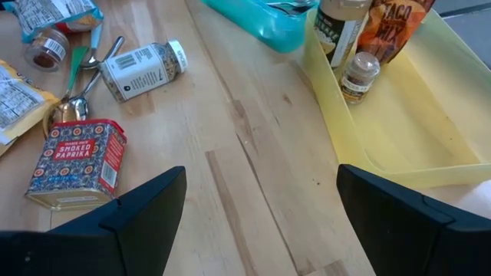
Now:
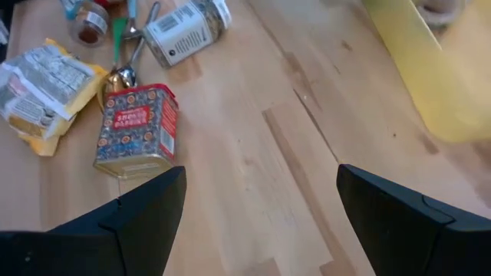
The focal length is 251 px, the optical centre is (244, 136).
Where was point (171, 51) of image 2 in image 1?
[126, 87]
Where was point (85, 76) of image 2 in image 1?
[32, 102]
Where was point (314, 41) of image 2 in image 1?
[260, 92]
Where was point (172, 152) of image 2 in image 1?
[112, 186]
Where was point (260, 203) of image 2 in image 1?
[192, 241]
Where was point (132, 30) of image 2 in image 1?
[91, 60]
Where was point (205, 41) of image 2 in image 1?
[161, 81]
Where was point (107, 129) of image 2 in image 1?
[46, 159]
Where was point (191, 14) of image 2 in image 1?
[150, 57]
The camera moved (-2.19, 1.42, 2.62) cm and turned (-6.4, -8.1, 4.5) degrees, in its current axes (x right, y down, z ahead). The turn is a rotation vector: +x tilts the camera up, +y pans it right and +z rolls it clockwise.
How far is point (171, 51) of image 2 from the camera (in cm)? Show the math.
In image 1: (126, 87)
Lens distortion: small
Without the rotation = (126, 87) rotated by (6.4, 8.1, -4.5) degrees = (160, 69)
Shift in y = 69 − 51 = 18 px
Pixels from centre = 69 − 136 = -67 px
Depth = (focal length × move down − pixels from centre × move ahead) / shift = (251 × 1.42 − (-67) × 2.62) / 18 = (356.42 − (-175.54)) / 18 = 531.96 / 18 = 29.6 cm
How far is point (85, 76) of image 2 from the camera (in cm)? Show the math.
In image 1: (32, 102)
Lens distortion: small
Without the rotation = (32, 102) rotated by (6.4, 8.1, -4.5) degrees = (81, 92)
Shift in y = 92 − 76 = 16 px
Pixels from centre = 92 − 136 = -44 px
Depth = (focal length × move down − pixels from centre × move ahead) / shift = (251 × 1.42 − (-44) × 2.62) / 16 = (356.42 − (-115.28)) / 16 = 471.7 / 16 = 29.5 cm
